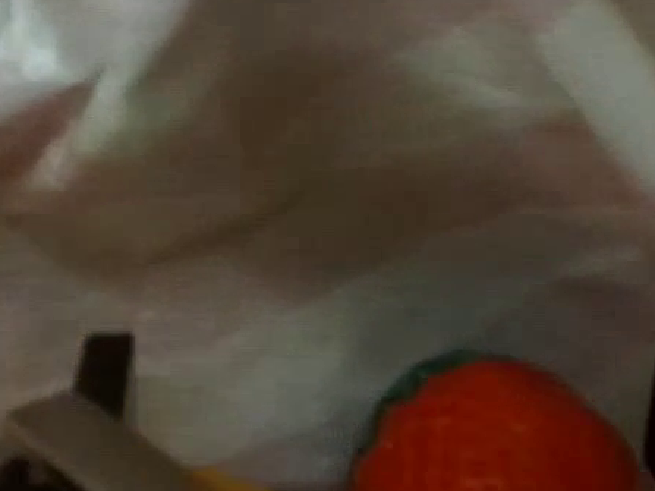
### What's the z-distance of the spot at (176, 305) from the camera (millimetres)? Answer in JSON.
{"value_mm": 177}

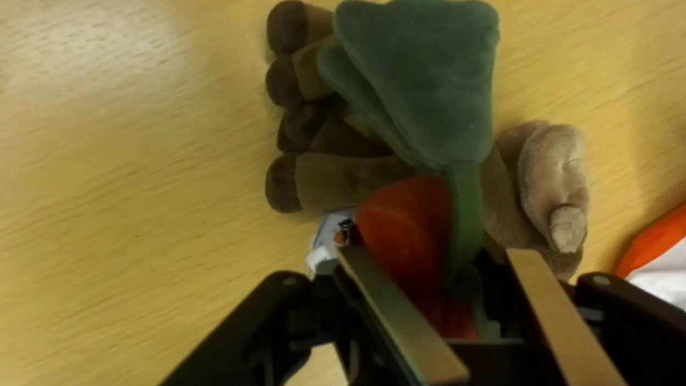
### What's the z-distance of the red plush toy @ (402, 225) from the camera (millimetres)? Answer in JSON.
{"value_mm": 130}

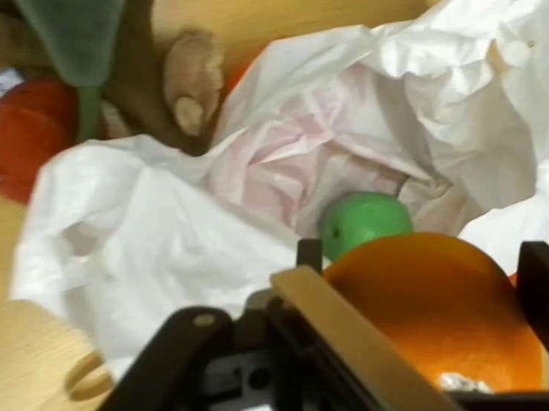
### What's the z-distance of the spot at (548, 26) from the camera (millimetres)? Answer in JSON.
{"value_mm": 339}

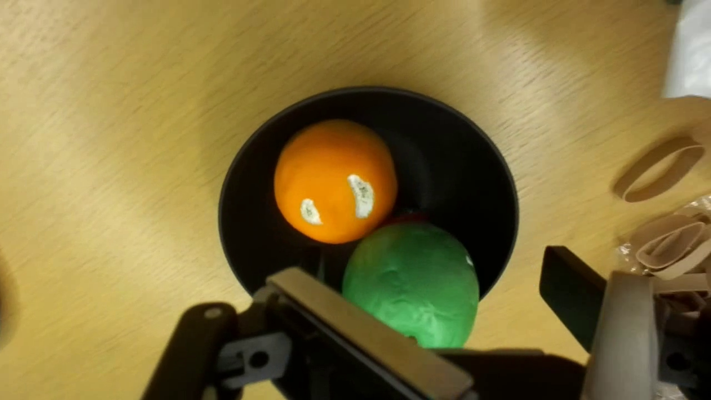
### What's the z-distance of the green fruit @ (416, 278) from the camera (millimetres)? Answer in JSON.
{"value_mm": 202}

